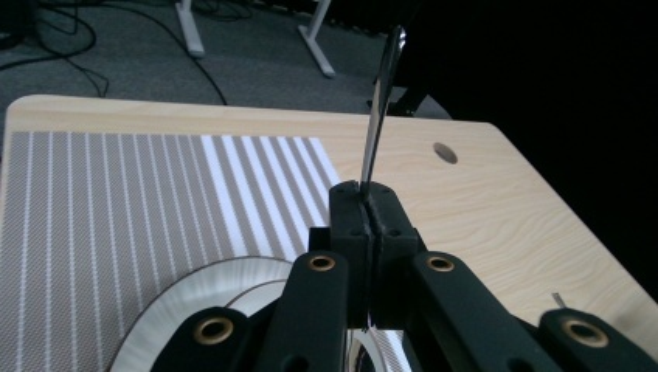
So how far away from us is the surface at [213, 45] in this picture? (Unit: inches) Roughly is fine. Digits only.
67
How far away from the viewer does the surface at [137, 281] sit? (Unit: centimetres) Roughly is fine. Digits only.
25
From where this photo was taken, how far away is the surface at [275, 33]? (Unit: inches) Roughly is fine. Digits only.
81
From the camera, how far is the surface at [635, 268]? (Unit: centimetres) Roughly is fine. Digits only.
86
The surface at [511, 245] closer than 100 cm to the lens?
yep
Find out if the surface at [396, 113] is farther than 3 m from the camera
nope
